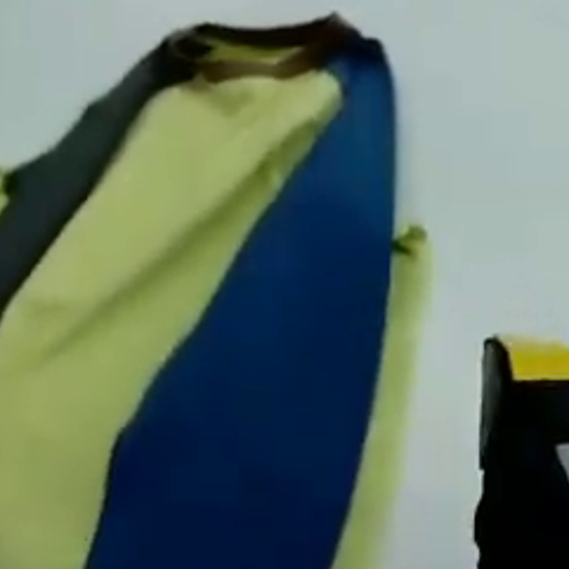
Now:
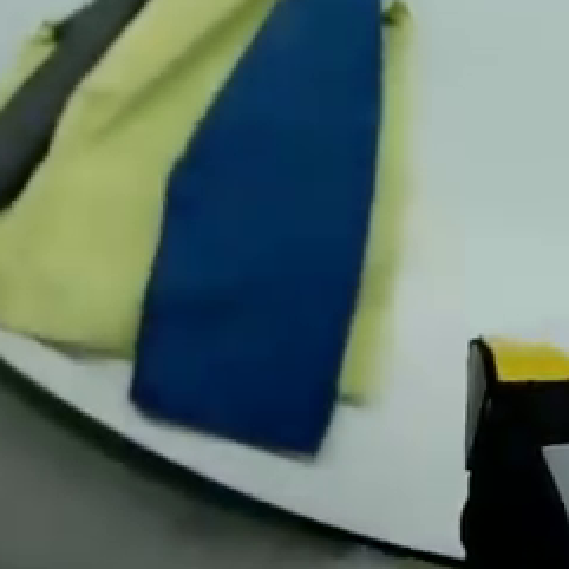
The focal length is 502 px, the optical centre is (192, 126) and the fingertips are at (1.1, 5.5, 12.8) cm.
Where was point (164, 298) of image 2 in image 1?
out of view
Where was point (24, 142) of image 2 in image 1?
out of view
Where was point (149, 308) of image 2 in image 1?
out of view
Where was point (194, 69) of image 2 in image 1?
[159, 287]
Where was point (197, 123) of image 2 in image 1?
[159, 369]
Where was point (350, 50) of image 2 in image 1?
[352, 287]
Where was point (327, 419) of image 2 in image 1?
out of view
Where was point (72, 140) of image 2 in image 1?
[12, 356]
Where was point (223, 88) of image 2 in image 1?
[192, 330]
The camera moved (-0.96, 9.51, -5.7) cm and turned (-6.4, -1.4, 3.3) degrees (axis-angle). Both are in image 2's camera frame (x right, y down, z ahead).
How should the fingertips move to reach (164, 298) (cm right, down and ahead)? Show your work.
Match in image 1: out of view, so can't triangulate
Estimated depth ≈ 21.2 cm
Right of the camera ≈ -1.3 cm
Down from the camera ≈ 7.6 cm
Offset = (right, down, depth) - fingertips = (-1.3, 7.6, 21.2) - (1.1, 5.5, 12.8) = (-2.4, 2.1, 8.4) cm
Between the fingers? no
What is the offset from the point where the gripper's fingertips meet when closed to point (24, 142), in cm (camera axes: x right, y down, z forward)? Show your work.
Match in image 1: out of view, so can't triangulate
Estimated depth ≈ 33.2 cm
Right of the camera ≈ -11.5 cm
Down from the camera ≈ 1.1 cm
Offset = (right, down, depth) - fingertips = (-11.5, 1.1, 33.2) - (1.1, 5.5, 12.8) = (-12.6, -4.4, 20.4) cm
Between the fingers? no
